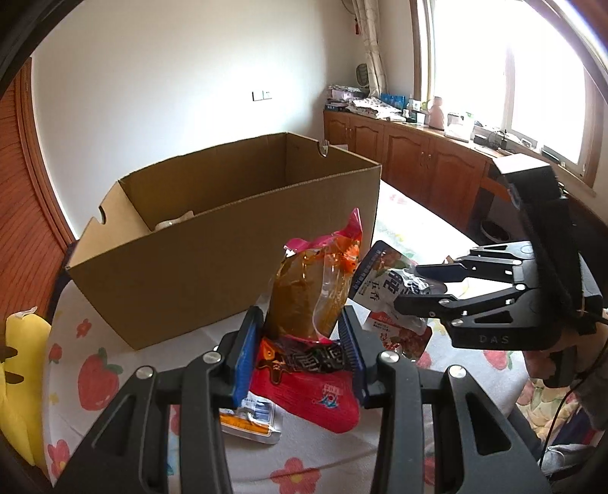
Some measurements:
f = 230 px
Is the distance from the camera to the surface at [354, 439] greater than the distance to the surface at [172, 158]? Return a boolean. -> False
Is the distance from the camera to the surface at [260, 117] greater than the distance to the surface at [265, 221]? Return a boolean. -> True
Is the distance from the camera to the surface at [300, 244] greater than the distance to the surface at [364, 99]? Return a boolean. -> False
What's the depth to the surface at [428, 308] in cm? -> Roughly 15.8cm.
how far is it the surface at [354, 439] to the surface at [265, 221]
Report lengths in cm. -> Roughly 18.6cm.
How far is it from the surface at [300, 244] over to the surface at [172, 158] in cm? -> Roughly 30.6cm.
